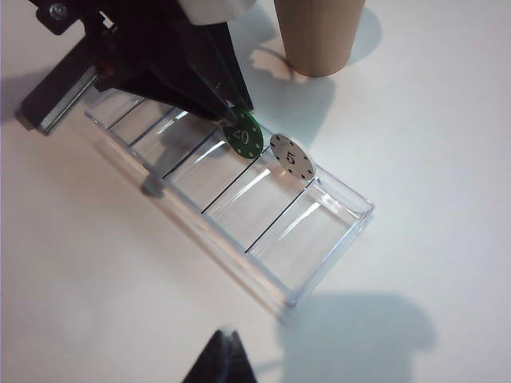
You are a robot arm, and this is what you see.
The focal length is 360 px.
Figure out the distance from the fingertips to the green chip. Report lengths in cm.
17.5 cm

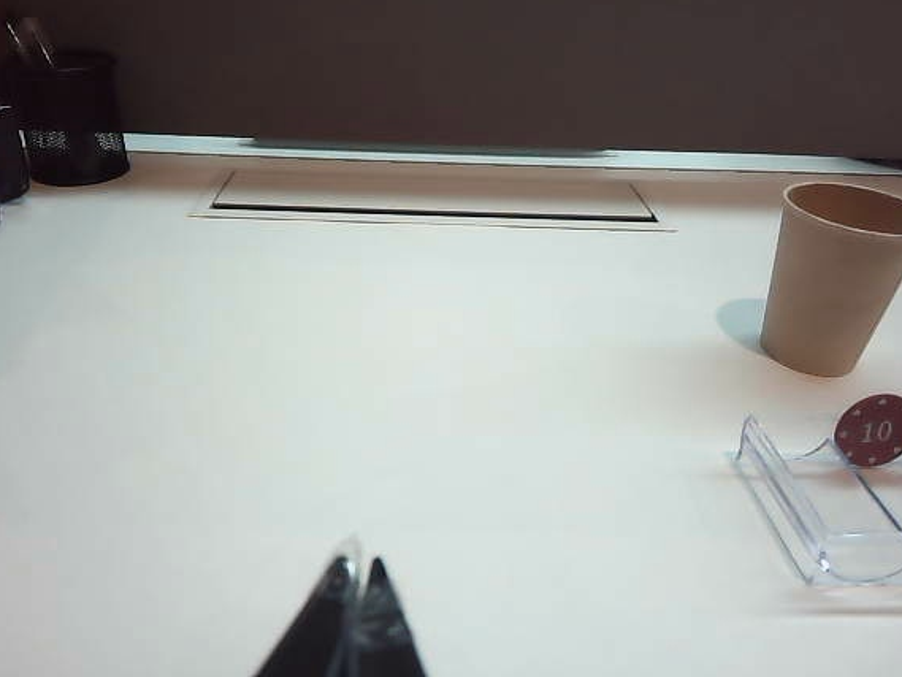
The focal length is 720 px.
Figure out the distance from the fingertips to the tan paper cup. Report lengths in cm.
35.3 cm

